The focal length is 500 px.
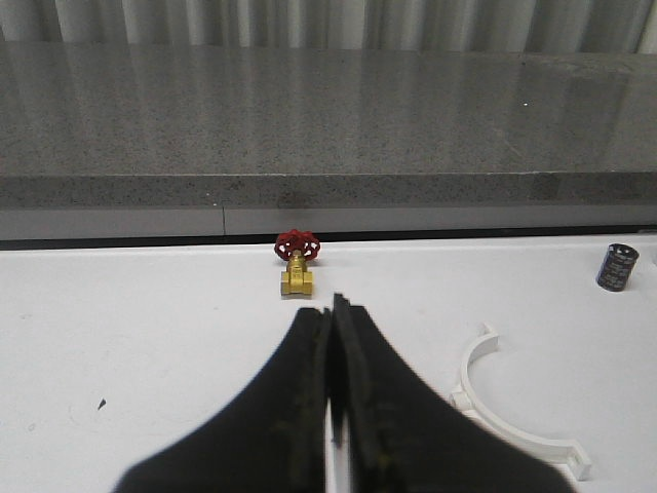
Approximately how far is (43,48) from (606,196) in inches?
40.33

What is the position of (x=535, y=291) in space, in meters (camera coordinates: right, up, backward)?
(0.224, -0.073, -0.550)

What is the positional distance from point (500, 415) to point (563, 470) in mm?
58

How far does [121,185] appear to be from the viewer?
1.820ft

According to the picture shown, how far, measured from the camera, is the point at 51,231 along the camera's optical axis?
589mm

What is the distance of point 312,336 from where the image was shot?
106 mm

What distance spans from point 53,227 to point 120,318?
0.17 metres

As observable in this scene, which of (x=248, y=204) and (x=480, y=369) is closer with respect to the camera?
(x=480, y=369)

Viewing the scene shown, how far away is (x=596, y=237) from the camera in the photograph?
64.5cm

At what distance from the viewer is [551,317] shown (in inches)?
20.22

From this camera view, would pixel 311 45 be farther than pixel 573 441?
Yes

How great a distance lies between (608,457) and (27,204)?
1.981 ft

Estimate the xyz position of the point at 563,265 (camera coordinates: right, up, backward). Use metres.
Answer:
(0.273, -0.049, -0.591)

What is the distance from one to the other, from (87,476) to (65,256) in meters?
0.29

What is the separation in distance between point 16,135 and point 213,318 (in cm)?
36.6

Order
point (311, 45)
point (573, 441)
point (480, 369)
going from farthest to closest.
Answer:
1. point (311, 45)
2. point (480, 369)
3. point (573, 441)

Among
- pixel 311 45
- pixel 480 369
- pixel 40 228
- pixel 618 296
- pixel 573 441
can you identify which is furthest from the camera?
pixel 311 45

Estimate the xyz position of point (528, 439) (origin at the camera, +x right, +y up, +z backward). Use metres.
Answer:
(0.147, -0.159, -0.375)

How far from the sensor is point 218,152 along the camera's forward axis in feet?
2.00

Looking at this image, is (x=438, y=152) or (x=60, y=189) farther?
(x=438, y=152)

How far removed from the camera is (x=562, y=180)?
1.954ft

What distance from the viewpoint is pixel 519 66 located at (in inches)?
39.42

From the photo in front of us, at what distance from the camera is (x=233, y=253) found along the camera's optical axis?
0.60 m
